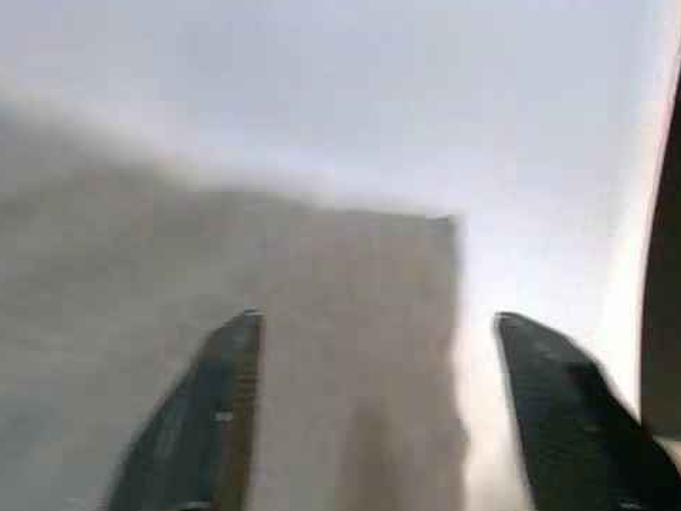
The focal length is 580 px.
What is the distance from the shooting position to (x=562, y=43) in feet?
0.862

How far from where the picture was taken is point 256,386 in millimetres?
100

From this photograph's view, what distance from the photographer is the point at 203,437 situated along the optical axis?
7.7 cm

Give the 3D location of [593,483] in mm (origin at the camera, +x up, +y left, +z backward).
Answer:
(-30, -33, -76)

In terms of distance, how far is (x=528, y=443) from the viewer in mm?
96

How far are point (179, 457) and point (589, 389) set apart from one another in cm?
5.8

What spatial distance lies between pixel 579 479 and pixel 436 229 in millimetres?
211

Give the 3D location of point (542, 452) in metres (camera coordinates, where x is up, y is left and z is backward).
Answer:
(-0.031, -0.032, -0.090)

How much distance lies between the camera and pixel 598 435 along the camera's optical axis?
0.250ft

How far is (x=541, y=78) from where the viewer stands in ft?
0.888

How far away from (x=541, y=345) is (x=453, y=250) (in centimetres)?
18.8

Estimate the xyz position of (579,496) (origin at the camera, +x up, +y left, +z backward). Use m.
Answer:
(-0.033, -0.033, -0.079)

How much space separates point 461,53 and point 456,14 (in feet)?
0.059

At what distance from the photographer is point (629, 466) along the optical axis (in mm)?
72

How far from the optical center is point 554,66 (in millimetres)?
267

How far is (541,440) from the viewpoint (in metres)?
0.091
